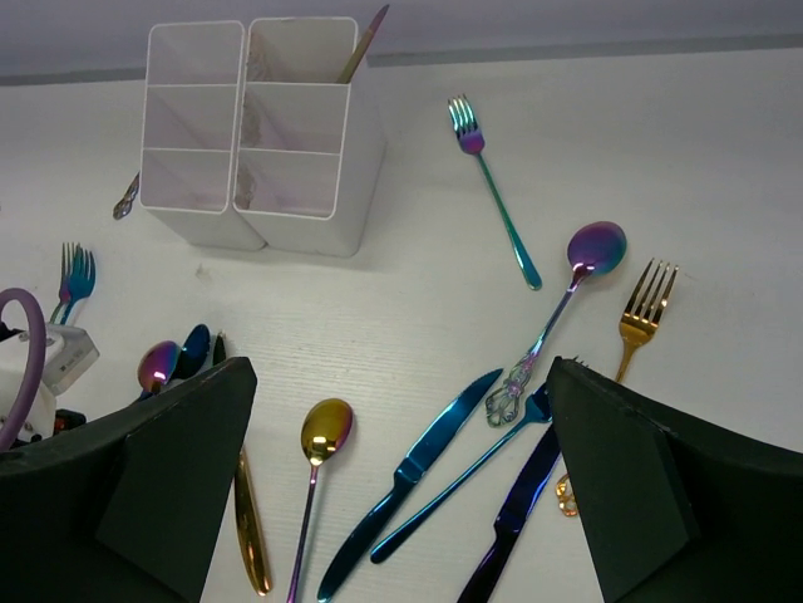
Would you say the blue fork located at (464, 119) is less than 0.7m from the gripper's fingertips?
yes
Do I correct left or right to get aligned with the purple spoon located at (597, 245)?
right
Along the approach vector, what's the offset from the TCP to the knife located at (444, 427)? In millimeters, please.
about 96mm
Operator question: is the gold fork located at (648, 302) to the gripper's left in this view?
no
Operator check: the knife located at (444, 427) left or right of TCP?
right
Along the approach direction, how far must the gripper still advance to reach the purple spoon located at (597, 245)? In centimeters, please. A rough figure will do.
about 21cm
